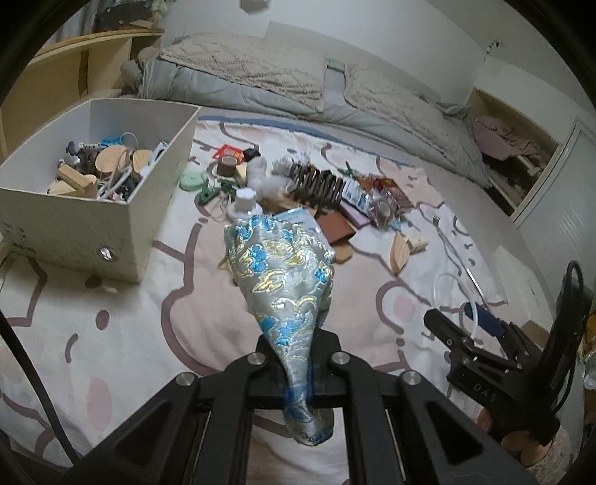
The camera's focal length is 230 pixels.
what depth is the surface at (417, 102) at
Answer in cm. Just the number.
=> 86.6
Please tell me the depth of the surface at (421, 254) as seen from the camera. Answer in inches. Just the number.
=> 15.2
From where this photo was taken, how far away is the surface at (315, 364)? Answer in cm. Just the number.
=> 7.8
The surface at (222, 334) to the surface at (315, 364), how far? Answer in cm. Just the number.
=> 15.2
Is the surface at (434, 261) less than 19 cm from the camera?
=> No
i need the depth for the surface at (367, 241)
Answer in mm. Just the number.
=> 361
